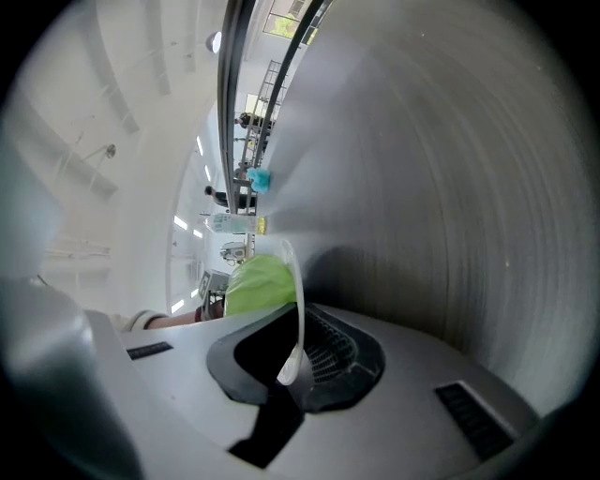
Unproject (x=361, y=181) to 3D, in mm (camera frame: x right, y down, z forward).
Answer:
(44, -40, 93)

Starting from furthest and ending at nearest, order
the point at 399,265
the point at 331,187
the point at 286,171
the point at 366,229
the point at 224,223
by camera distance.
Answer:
1. the point at 224,223
2. the point at 286,171
3. the point at 331,187
4. the point at 366,229
5. the point at 399,265

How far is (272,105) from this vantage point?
0.483 meters

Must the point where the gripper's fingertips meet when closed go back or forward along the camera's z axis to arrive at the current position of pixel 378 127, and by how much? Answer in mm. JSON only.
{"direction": "back", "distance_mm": 32}

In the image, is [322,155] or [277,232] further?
[277,232]

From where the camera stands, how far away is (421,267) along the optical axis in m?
0.053

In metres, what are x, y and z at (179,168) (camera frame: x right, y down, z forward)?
(-2.518, -1.426, 2.254)

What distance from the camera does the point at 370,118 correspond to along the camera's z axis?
7.9 cm

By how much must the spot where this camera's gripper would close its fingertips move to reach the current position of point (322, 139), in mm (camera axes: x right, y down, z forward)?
(32, -166, 39)

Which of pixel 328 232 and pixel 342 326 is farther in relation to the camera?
pixel 328 232

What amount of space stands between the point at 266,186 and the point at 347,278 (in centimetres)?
41.7

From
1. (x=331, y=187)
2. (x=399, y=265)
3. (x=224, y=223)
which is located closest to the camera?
(x=399, y=265)

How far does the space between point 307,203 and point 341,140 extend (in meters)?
0.082

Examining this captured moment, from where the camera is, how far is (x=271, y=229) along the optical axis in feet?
1.150

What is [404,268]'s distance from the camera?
6.2cm

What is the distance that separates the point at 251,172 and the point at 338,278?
44.6 cm

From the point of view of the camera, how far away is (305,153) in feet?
0.618

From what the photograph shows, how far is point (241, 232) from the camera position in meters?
0.417

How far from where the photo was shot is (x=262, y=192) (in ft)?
1.500

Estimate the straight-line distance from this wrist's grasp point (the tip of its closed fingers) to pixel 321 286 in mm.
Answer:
42

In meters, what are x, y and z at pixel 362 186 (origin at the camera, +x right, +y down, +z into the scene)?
(0.044, -0.036, 0.093)

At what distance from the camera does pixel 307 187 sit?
0.579 feet

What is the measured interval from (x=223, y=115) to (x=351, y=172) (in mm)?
719

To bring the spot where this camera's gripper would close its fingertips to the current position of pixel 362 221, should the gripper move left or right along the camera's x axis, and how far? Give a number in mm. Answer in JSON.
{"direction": "right", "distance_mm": 49}

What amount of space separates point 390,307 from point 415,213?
2.07 inches

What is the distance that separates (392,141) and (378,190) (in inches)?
1.26
